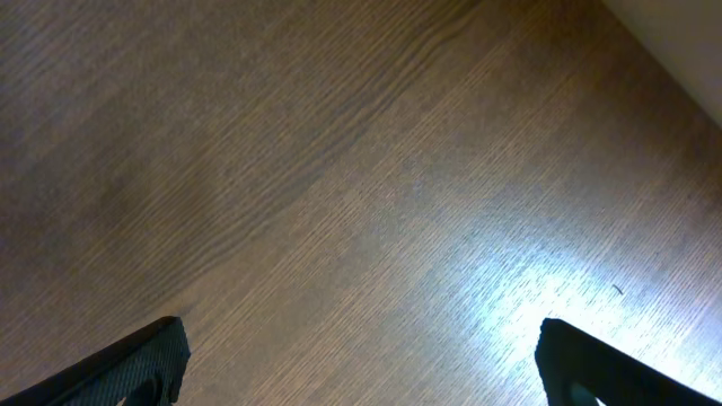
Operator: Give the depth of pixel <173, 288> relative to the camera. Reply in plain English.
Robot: The depth of pixel <173, 288> is 236 mm.
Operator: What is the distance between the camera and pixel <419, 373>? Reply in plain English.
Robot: The camera is separated from pixel <419, 373> by 252 mm.
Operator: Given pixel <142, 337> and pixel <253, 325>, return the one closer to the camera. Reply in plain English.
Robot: When pixel <142, 337> and pixel <253, 325> are compared by distance to the camera, the closer is pixel <142, 337>.
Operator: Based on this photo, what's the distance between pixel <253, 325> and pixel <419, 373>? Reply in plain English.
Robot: The Euclidean distance from pixel <253, 325> to pixel <419, 373> measures 118 mm.
